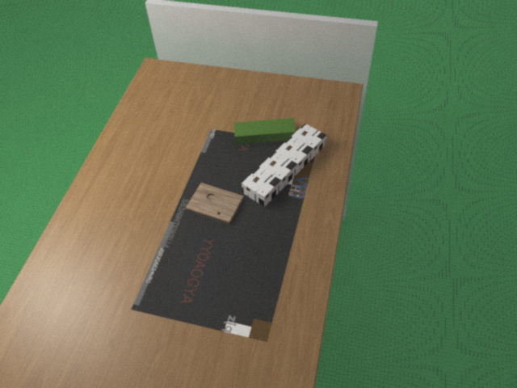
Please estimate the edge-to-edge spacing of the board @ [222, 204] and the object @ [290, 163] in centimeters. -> around 0.9 centimeters
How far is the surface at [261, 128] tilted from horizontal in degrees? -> around 0 degrees
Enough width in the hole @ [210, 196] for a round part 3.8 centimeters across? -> no
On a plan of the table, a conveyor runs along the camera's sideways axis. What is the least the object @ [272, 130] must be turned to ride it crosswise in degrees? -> around 89 degrees
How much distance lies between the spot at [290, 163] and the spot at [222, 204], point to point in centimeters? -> around 16.2 centimeters
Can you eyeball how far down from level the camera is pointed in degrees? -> around 52 degrees
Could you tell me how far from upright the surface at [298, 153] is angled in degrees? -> around 90 degrees
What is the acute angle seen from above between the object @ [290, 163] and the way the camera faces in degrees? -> around 42 degrees
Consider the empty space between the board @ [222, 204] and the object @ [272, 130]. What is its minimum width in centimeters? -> around 12.9 centimeters
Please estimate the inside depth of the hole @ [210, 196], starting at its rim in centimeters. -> around 0.5 centimeters
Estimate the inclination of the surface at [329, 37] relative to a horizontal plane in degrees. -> around 90 degrees
